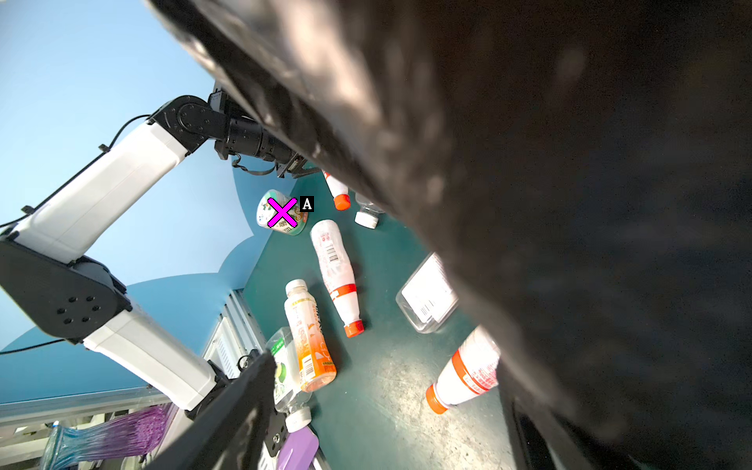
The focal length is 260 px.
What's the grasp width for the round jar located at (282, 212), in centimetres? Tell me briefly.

That'd be about 8.0 centimetres.

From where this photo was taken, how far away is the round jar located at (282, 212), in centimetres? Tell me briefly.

I'd say 58.9 centimetres.

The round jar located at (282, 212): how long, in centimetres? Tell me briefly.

I'd guess 11.5 centimetres.

